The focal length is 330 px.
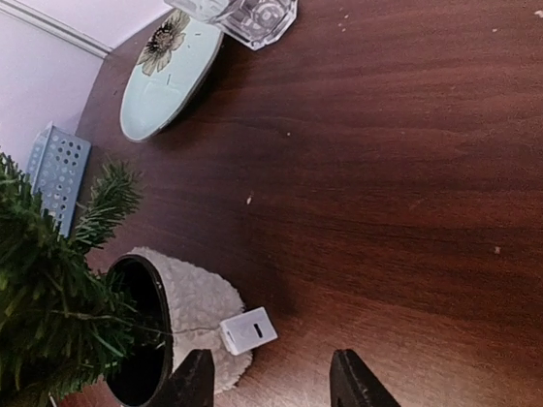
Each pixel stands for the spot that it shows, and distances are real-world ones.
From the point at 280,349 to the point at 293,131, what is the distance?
140mm

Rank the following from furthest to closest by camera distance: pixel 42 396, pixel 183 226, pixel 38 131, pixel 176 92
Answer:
pixel 38 131
pixel 176 92
pixel 183 226
pixel 42 396

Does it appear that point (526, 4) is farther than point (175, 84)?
No

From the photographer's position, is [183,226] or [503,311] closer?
[503,311]

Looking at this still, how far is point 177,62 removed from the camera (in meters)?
0.345

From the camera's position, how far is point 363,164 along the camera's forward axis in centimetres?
17.8

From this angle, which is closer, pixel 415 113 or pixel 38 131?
pixel 415 113

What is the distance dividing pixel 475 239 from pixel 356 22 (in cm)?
16.6

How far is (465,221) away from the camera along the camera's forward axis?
135 mm

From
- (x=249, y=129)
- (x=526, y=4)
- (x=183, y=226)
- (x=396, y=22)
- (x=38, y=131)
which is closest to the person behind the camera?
(x=526, y=4)

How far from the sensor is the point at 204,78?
11.20 inches

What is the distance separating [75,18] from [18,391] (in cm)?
74.7

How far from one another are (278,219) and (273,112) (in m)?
0.080

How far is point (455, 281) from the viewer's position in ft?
0.434

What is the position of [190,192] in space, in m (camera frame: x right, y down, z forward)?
(-0.069, -0.009, 0.276)

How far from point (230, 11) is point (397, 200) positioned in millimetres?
182

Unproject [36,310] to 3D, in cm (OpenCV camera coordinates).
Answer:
(-8.8, 4.1, 9.8)

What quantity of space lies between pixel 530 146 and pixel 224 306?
0.184 m

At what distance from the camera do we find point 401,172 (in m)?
0.162

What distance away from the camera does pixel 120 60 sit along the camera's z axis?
54.4 centimetres

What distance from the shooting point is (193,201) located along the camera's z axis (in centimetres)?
26.9

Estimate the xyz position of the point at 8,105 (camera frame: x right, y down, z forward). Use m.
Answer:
(-0.582, -0.212, 0.541)

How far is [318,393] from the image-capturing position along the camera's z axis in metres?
0.160
